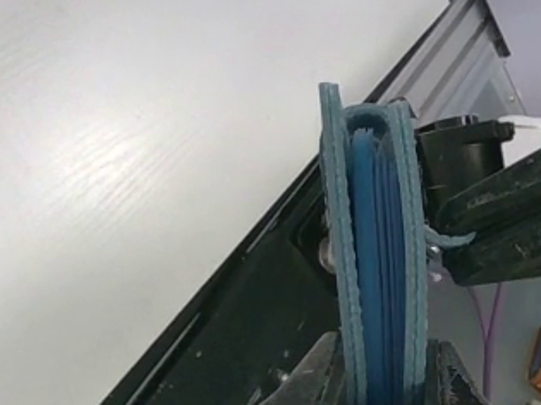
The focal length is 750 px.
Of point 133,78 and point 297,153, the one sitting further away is point 297,153.
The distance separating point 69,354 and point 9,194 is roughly 95 mm.
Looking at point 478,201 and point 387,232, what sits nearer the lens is point 387,232.
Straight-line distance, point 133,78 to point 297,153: 145 mm.
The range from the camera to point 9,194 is 442 mm.
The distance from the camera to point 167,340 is 494 mm.
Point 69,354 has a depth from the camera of 450 mm.
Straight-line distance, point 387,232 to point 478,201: 45 mm.
